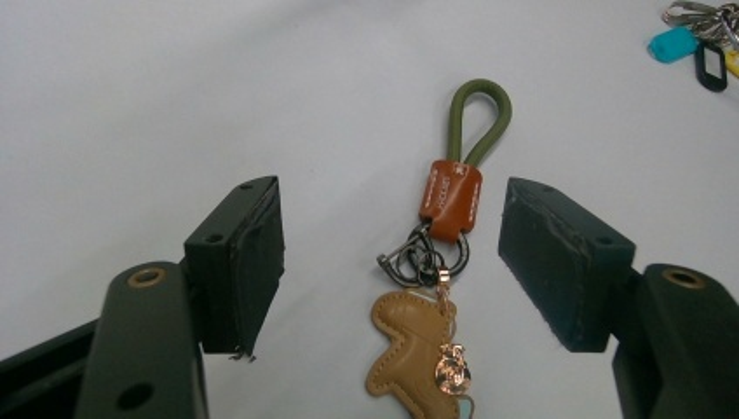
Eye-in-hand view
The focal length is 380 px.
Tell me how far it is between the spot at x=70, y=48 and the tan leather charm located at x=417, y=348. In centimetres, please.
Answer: 22 centimeters
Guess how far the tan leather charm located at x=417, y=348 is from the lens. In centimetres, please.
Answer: 15 centimeters
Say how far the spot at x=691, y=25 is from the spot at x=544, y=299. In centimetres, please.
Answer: 32 centimeters
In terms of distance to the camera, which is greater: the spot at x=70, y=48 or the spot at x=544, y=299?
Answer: the spot at x=70, y=48
